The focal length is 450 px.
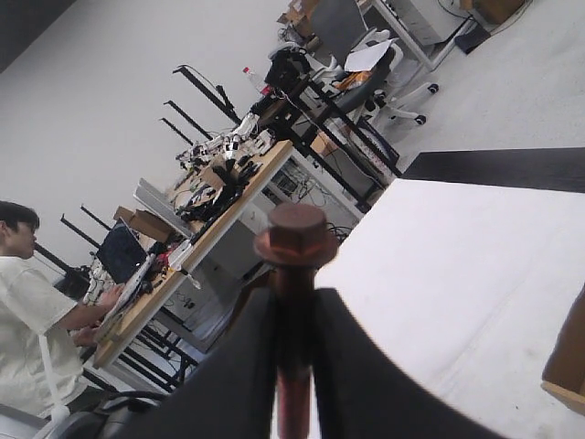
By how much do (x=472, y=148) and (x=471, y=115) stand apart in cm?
33.9

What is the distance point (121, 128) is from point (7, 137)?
1.103 m

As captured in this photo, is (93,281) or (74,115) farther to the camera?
(74,115)

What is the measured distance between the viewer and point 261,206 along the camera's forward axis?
3672 mm

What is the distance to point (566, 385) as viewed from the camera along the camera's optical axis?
35.7 centimetres

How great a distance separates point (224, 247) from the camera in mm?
3371

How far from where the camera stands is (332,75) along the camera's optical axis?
3.504 m

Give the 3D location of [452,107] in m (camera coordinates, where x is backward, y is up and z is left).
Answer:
(-2.771, 0.564, -0.978)

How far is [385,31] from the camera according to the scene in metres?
2.924

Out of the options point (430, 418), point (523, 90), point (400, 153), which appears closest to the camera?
point (430, 418)

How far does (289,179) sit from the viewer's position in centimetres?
366.9

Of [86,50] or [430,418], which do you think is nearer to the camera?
[430,418]

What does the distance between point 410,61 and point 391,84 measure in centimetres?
23.5

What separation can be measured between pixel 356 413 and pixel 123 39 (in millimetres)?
5235

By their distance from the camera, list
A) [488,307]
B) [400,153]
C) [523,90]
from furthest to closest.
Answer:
[400,153] > [523,90] > [488,307]

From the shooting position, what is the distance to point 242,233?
130.98 inches

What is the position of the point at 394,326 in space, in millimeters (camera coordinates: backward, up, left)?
(-586, -167, -131)

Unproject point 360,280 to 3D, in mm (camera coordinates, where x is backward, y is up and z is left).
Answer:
(-728, -132, -108)

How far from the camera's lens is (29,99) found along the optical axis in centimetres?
460.5

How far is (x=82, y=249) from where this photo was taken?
4.851 metres

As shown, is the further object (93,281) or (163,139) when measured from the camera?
(163,139)

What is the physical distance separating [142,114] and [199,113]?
1.972 ft

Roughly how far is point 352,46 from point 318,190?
109.8 cm
